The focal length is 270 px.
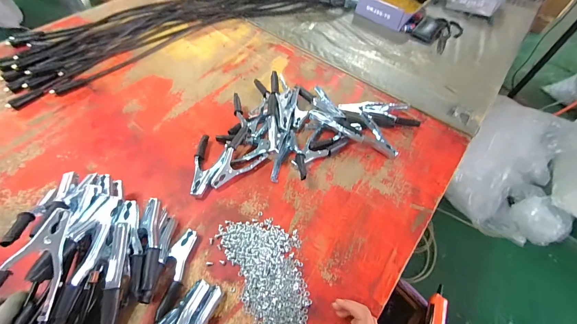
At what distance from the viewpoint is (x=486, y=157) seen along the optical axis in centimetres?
133.3

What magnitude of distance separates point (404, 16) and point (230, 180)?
849 mm

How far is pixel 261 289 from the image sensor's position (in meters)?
0.460

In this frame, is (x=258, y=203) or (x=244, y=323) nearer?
(x=244, y=323)

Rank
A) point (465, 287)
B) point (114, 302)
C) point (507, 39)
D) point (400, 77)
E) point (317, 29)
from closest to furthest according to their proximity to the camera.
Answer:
point (114, 302)
point (400, 77)
point (317, 29)
point (507, 39)
point (465, 287)

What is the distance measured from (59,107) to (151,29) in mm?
381

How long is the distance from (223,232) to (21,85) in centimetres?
67.1

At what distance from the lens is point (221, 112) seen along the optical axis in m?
0.704

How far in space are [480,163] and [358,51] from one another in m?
0.933

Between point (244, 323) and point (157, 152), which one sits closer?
point (244, 323)

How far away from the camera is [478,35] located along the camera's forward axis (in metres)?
0.996

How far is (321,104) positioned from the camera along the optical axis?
70.8 cm

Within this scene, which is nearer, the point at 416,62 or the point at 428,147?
the point at 428,147

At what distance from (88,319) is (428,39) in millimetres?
1165

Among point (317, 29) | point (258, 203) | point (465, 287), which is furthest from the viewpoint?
point (465, 287)

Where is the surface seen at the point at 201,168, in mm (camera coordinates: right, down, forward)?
(-189, 14, 595)

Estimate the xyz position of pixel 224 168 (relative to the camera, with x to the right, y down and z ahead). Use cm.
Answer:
(-13.4, 1.3, 56.9)

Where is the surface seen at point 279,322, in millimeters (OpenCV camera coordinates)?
(-15, 258, 440)

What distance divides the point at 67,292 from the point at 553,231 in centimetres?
185.5

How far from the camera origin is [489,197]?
1290mm

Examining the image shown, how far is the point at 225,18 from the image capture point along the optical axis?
0.963 meters

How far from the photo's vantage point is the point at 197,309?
427 mm

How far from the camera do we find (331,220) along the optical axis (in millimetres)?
554
